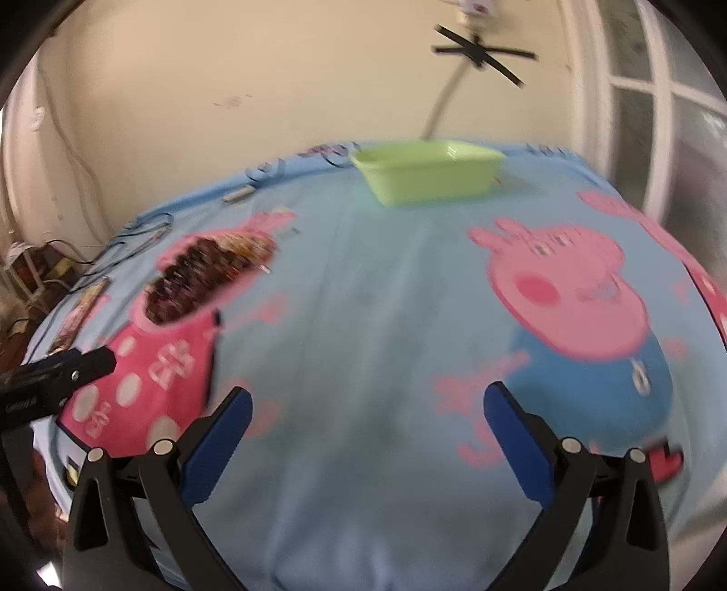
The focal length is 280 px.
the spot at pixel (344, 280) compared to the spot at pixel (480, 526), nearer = the spot at pixel (480, 526)
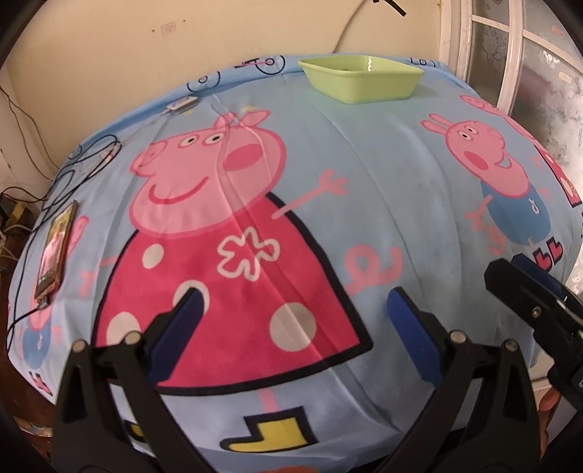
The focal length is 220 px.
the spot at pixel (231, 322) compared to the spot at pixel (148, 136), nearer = the spot at pixel (231, 322)
